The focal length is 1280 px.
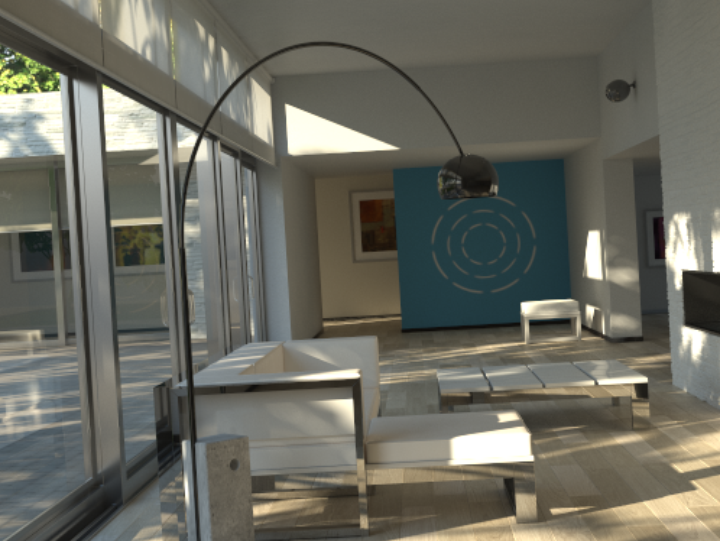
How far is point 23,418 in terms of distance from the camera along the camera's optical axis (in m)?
5.11

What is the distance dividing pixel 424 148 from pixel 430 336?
3281 millimetres

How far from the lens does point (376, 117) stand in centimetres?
1370

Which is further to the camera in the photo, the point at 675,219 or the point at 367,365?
the point at 675,219

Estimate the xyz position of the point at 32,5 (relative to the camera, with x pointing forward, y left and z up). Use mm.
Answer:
(5011, 1274, 1033)

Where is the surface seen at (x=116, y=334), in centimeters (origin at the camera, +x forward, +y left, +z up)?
(619, 117, -31)

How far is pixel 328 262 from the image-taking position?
21.0 metres

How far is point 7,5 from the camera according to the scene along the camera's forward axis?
470cm

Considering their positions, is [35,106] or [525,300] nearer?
[35,106]

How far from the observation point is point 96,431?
241 inches

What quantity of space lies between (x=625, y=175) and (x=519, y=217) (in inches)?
140

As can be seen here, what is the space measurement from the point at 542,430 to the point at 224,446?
11.0 feet

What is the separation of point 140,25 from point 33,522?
305cm

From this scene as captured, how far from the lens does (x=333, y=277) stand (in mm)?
21042

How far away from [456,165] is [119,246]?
6.09 ft

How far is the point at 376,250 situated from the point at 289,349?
13.8m

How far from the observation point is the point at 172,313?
7.86 meters

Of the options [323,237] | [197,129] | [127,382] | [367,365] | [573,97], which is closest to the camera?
[127,382]

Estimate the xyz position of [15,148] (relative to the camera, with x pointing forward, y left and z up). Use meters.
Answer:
(5.20, 1.39, 0.49)

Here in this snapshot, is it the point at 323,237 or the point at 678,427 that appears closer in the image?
the point at 678,427

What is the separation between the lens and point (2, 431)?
4842 mm

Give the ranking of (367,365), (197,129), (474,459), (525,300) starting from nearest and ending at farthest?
1. (474,459)
2. (367,365)
3. (197,129)
4. (525,300)

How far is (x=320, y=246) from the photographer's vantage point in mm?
21048
